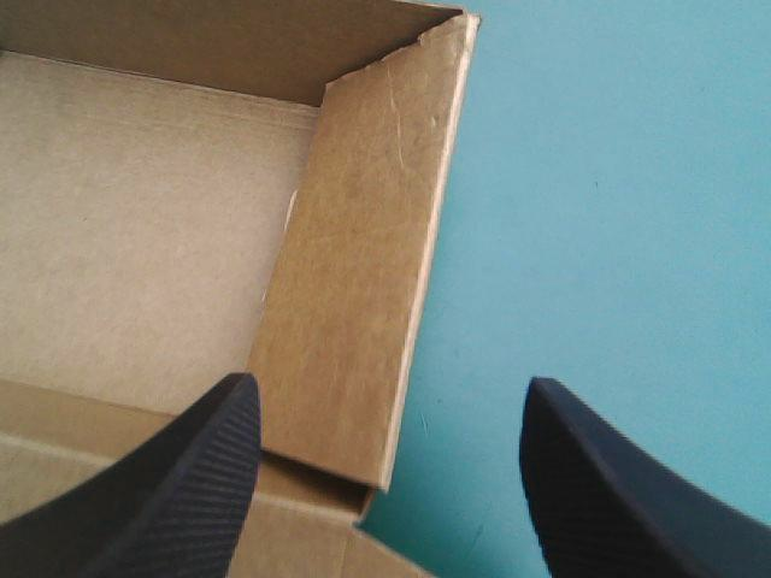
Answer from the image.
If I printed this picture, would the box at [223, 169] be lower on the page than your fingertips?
No
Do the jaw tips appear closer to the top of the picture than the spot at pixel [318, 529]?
Yes
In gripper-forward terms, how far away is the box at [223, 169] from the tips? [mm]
Approx. 213 millimeters
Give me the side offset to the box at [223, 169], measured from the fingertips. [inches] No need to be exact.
Left by 3 inches
